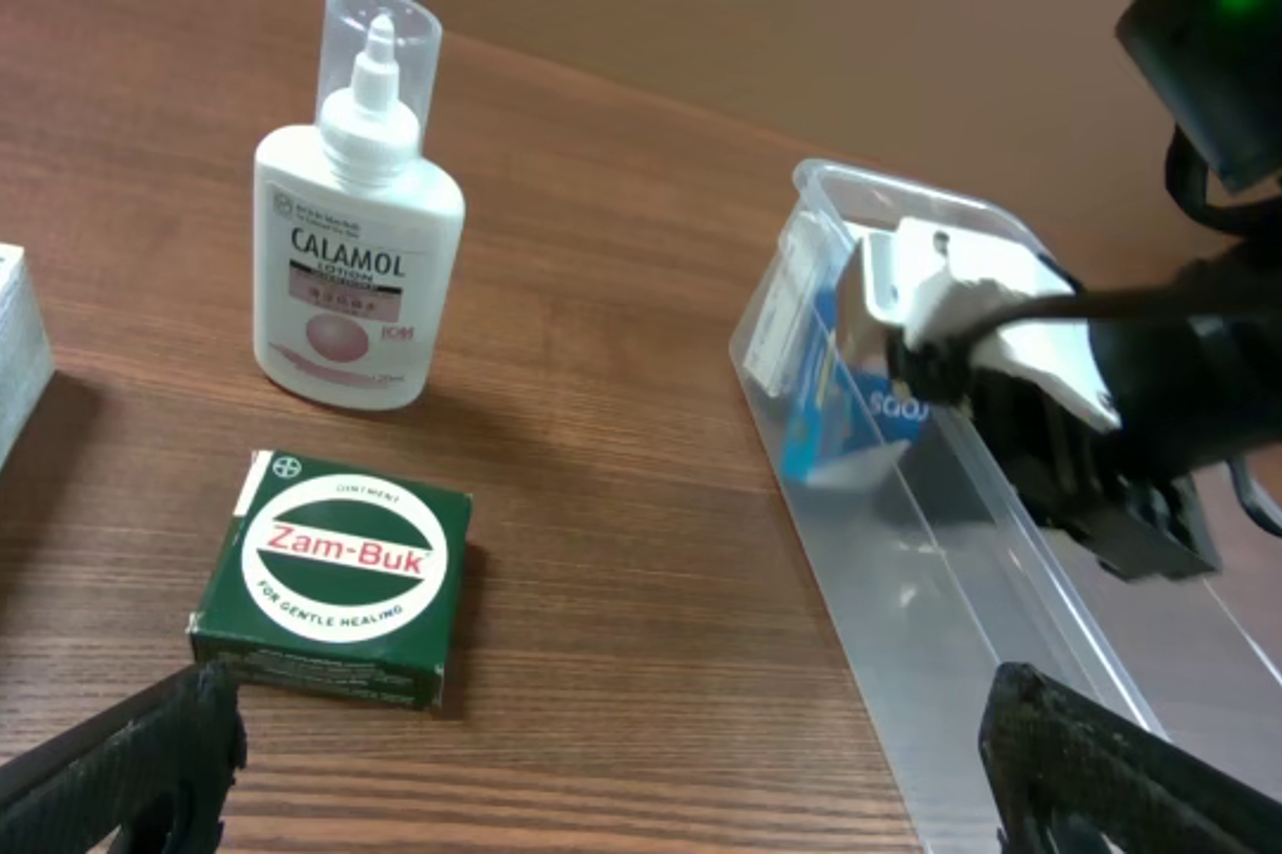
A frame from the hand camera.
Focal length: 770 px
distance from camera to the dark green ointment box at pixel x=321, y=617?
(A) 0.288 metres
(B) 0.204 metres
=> B
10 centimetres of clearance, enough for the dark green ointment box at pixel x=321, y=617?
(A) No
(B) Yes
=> B
